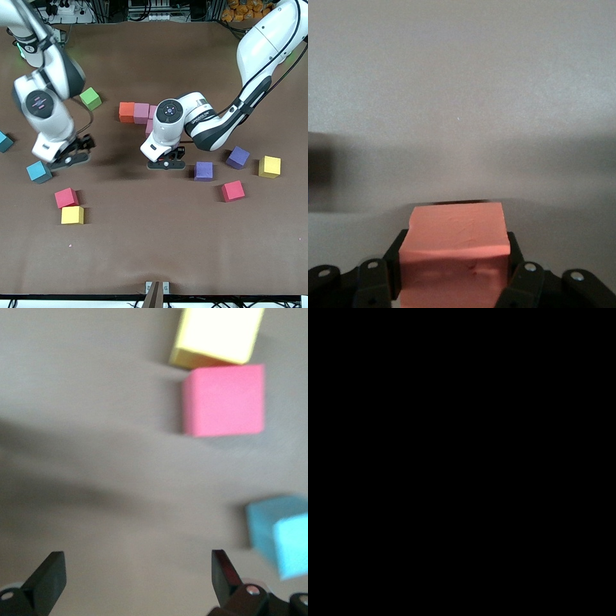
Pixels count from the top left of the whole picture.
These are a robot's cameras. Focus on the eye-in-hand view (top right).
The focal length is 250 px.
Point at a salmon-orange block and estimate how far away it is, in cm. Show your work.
Location: (456, 253)
Edge pixels: (398, 254), (509, 254)
Size in the image = 509 - 398 = 111 px
Real size ≈ 5.5 cm
Distance = focal length · real size / size in the image = 250 · 5.5 / 111 = 12.4 cm
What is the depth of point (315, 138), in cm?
18.8
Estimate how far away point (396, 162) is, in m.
0.192
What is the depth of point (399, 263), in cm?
12.6
